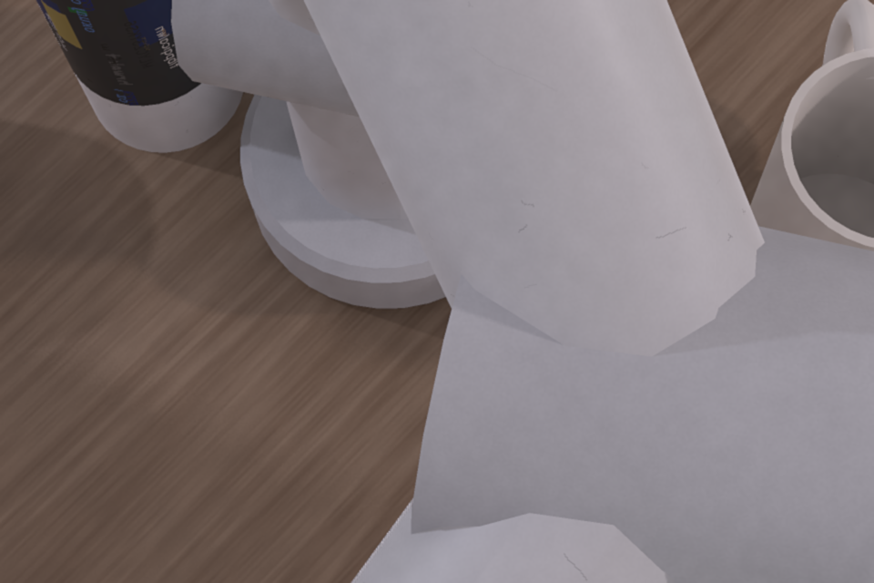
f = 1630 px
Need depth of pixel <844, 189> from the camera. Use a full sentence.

The distance between the camera and pixel <844, 189> comes out to 600 millimeters.

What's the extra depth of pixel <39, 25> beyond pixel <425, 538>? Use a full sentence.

Pixel <39, 25> is more remote from the camera than pixel <425, 538> by 327 millimeters.

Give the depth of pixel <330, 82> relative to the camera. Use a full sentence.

Seen from the camera, pixel <330, 82> lies at a depth of 453 millimeters.

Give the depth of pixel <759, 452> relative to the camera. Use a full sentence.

Along the camera's viewing axis, pixel <759, 452> is 290 millimeters out.

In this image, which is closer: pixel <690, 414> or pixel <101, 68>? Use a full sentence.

Of pixel <690, 414> and pixel <101, 68>, nearest the camera position is pixel <690, 414>.

